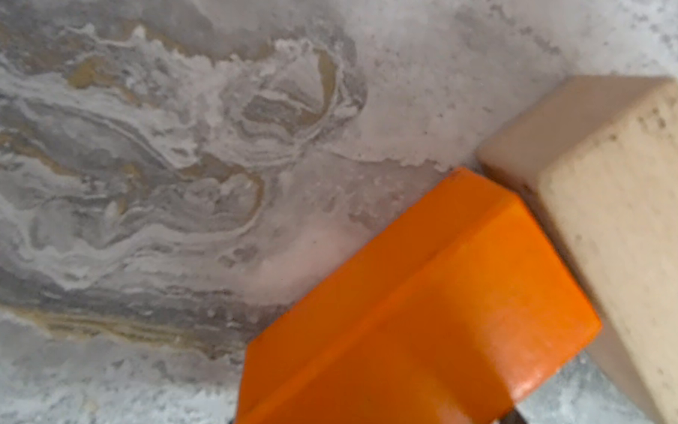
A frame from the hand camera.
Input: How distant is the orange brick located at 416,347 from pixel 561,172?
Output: 34 mm
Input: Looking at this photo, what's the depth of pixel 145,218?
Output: 103 mm
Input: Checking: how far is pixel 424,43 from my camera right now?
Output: 98 mm
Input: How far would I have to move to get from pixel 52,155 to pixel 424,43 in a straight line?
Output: 74 mm
